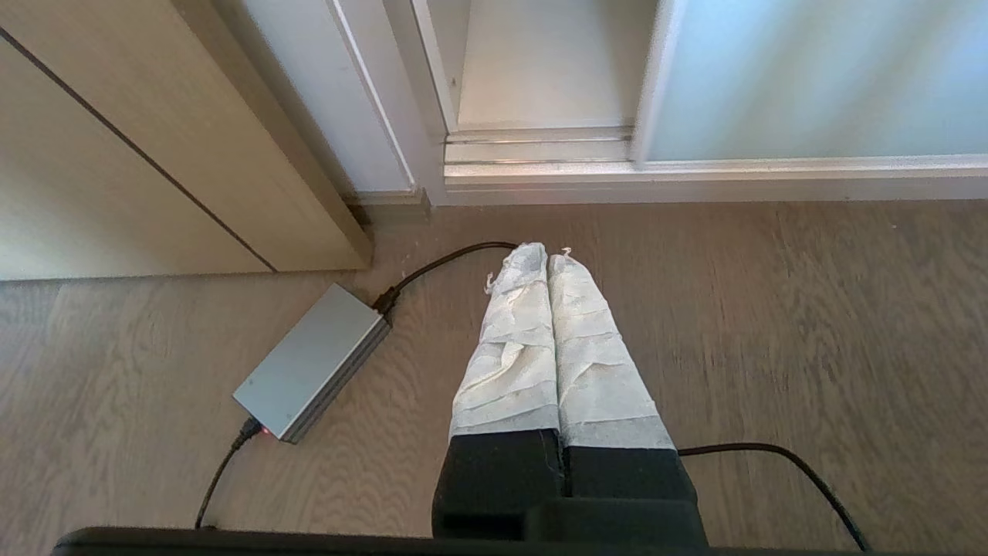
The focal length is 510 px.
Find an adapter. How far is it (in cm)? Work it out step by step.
Location: (296, 381)
Opposite edges: (261, 422), (366, 305)
Span in pixels = sqrt((366 - 261)^2 + (422 - 305)^2) = 157 px
Physical span ≈ 20.5 cm
Depth = focal length * physical span / span in pixels = 510 * 20.5 / 157 = 66.6 cm
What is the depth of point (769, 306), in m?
0.74
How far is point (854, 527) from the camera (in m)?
0.61
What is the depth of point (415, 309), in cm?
77.8
